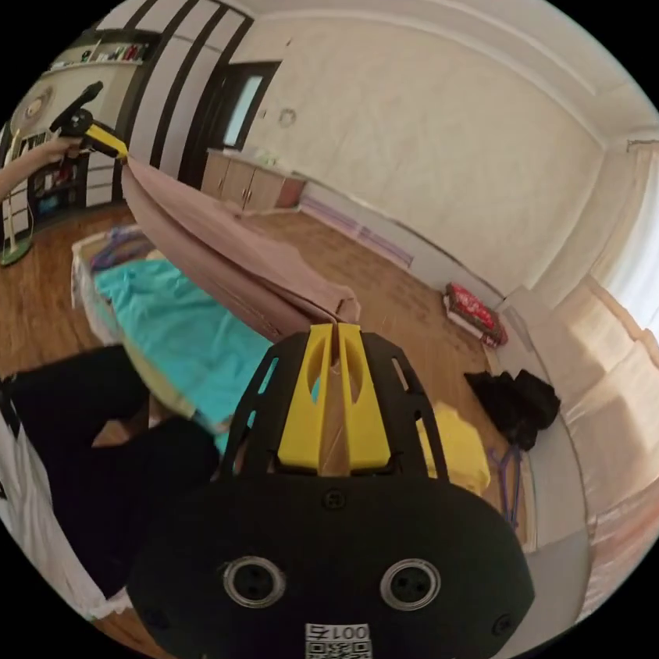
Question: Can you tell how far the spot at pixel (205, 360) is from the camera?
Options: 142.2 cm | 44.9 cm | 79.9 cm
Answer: 44.9 cm

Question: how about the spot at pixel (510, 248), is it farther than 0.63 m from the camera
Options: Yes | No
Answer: Yes

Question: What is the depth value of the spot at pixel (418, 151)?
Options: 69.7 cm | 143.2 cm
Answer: 143.2 cm

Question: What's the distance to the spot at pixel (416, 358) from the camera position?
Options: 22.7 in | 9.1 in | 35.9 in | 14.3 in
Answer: 35.9 in

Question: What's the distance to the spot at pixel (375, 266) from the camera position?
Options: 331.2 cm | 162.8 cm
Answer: 162.8 cm

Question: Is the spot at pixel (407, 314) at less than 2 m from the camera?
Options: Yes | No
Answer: Yes

